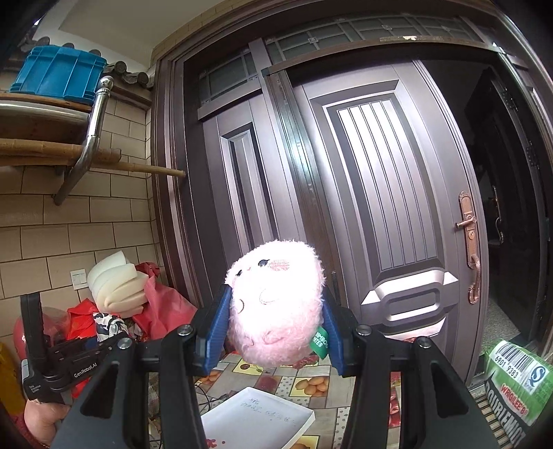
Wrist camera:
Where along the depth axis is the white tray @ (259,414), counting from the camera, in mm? 449 mm
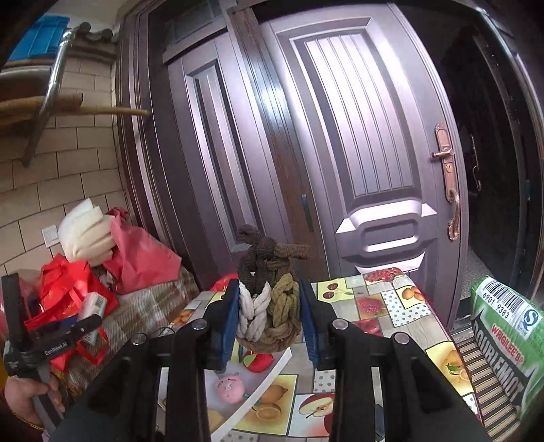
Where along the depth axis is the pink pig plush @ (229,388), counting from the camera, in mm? 332 mm
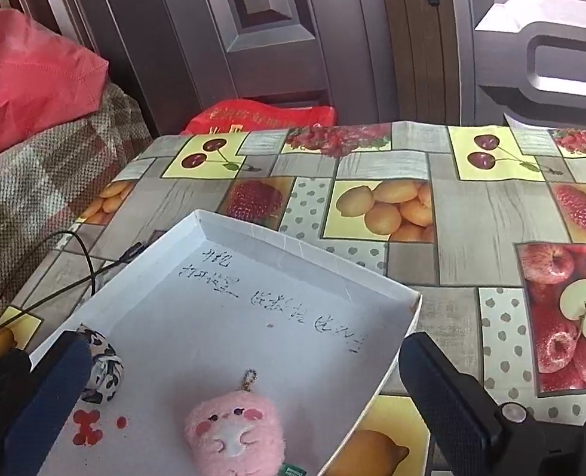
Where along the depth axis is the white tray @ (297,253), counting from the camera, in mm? 330 mm
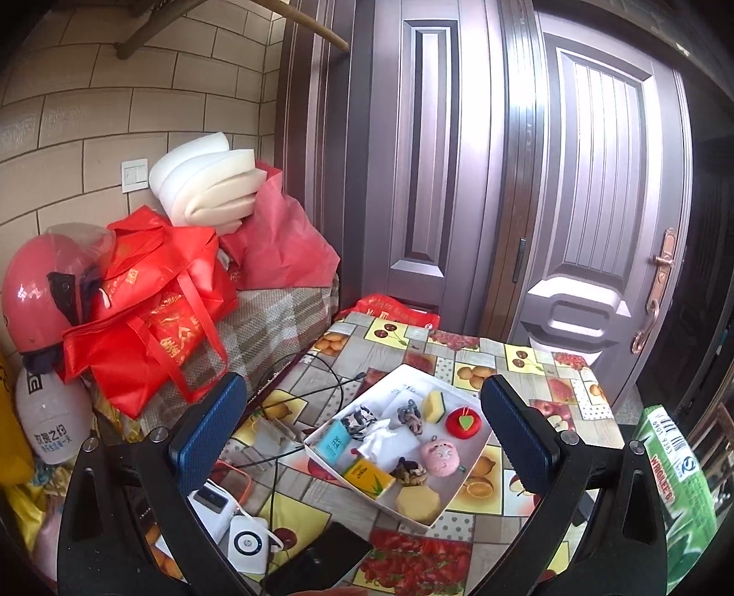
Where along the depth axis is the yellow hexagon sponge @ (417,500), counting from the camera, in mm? 344 mm
